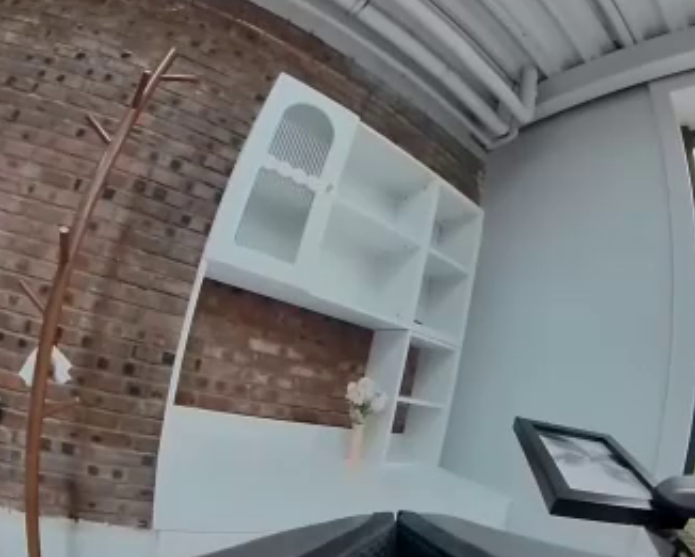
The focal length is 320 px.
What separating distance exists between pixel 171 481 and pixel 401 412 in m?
1.043

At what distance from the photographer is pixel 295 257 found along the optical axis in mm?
951

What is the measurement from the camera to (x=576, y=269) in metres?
1.232

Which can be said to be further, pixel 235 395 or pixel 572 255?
pixel 572 255

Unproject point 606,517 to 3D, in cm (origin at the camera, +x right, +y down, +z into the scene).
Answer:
(17.2, 15.2, 13.4)

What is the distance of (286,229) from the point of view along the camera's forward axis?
3.130ft

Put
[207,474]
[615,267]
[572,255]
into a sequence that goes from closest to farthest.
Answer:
1. [207,474]
2. [615,267]
3. [572,255]

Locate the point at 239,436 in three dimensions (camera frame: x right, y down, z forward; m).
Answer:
(-0.384, 0.524, 1.003)

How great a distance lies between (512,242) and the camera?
5.231 feet

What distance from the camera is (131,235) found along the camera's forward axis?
3.350ft

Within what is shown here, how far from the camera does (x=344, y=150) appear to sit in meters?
1.082

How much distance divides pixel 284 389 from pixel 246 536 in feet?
2.471

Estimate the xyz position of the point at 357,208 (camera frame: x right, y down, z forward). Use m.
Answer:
(0.030, -0.236, 1.096)

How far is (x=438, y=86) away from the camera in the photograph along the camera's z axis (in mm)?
1636

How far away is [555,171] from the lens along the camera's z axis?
1524 millimetres

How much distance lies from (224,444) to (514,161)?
2.065 metres

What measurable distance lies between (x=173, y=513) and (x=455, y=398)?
138.8cm

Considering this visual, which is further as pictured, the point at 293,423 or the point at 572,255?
the point at 572,255

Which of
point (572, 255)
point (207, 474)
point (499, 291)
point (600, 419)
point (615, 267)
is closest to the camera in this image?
point (207, 474)

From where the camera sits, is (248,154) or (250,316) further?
(250,316)

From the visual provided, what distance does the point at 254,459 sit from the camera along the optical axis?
82.3 cm

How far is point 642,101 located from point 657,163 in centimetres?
44.0

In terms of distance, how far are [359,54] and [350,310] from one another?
1.362 metres
